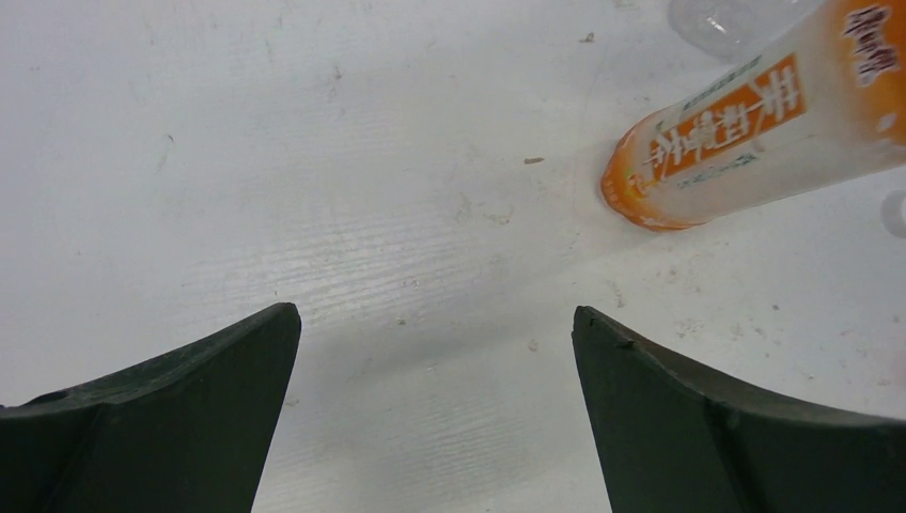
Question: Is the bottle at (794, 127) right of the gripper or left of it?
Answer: Right.

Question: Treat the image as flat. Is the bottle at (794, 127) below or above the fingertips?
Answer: Above.

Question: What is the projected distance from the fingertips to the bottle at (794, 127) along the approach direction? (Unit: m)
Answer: 0.055 meters.

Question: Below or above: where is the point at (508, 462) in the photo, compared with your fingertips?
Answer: Below.

